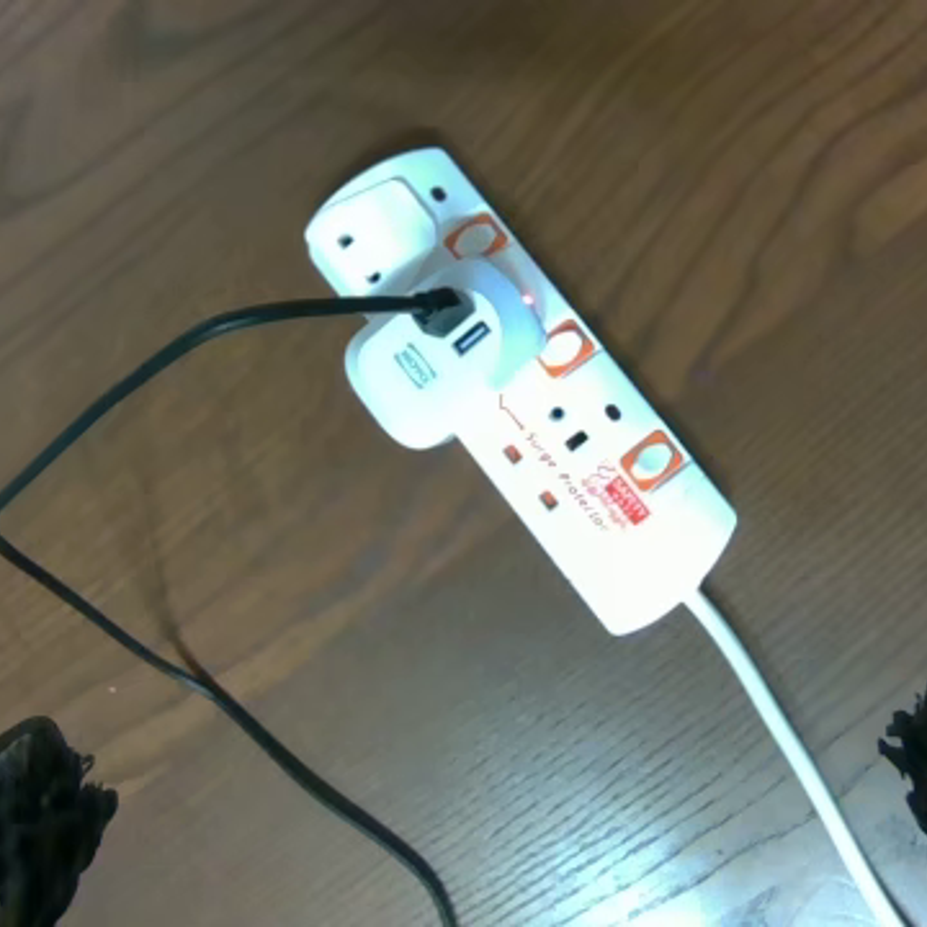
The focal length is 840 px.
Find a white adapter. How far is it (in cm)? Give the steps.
Pixel: (511, 384)
Opposite edges: (335, 193), (672, 606)
Apparent size = √((672 − 335)² + (606 − 193)²) = 533 px
Physical size ≈ 20.6 cm
Depth = focal length × physical size ÷ apparent size = 840 × 20.6 ÷ 533 = 32.5 cm
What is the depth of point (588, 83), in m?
0.340
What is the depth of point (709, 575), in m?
0.332
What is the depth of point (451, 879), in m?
0.351
